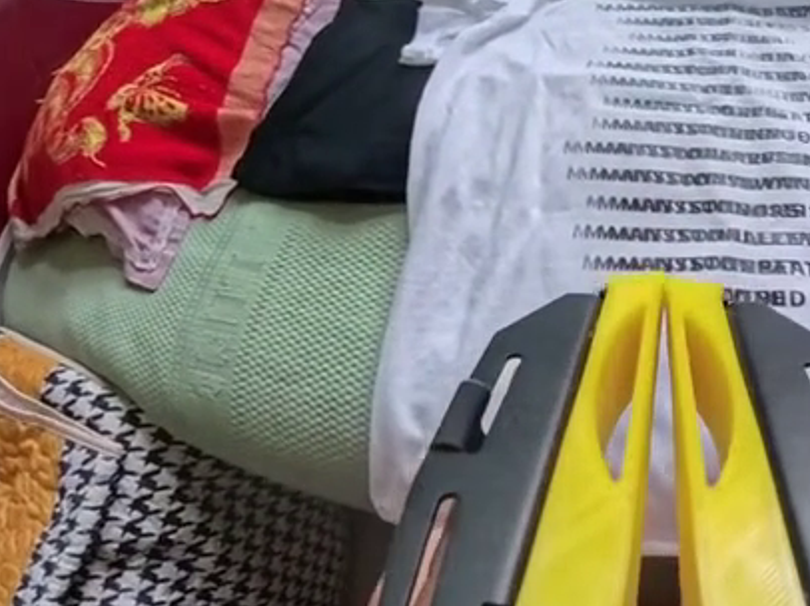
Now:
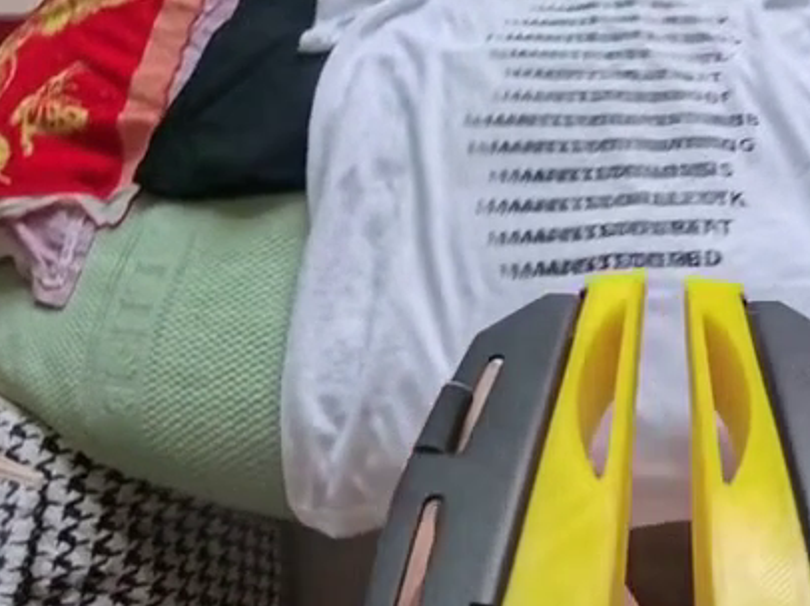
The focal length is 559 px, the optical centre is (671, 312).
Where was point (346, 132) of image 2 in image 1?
[446, 151]
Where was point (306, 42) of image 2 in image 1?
[407, 55]
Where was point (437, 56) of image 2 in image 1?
[538, 79]
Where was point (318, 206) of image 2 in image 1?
[417, 220]
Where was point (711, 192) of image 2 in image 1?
[799, 233]
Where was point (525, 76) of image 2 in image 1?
[624, 105]
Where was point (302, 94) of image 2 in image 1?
[403, 108]
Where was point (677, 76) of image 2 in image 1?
[771, 114]
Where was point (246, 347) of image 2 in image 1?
[339, 349]
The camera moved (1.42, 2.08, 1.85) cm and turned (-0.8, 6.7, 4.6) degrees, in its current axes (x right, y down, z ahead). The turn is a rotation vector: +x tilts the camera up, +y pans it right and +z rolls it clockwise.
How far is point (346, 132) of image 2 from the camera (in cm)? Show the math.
Match in image 1: (446, 151)
Lens distortion: too large to triangulate
Estimated depth ≈ 41.0 cm
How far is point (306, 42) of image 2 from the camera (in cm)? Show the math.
Match in image 1: (407, 55)
Lens distortion: too large to triangulate
Estimated depth ≈ 47.1 cm
